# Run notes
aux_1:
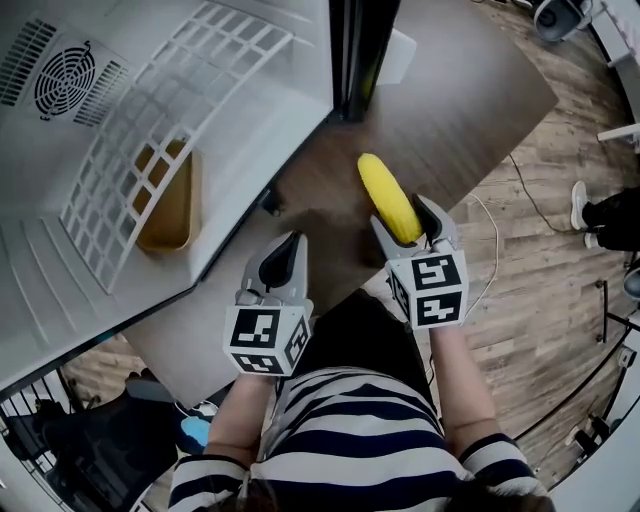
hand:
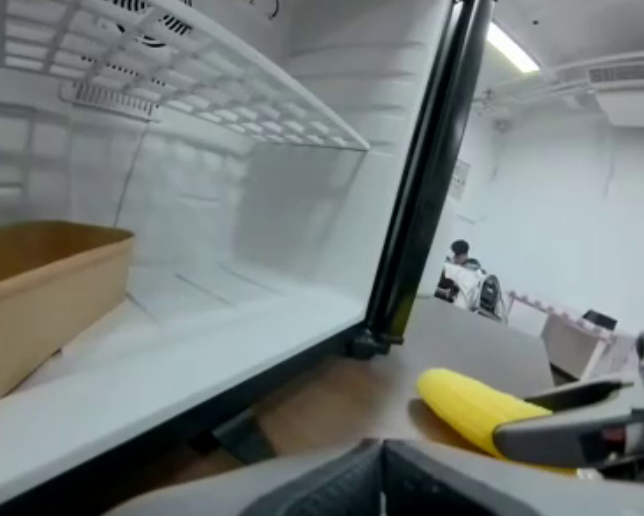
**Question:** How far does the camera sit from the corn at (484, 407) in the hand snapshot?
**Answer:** 158 mm

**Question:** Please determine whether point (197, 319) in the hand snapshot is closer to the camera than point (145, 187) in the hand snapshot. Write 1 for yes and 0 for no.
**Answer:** 1

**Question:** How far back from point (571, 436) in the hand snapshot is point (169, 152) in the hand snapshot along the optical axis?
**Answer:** 192 mm

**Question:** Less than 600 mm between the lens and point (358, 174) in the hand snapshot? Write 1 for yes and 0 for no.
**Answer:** 1

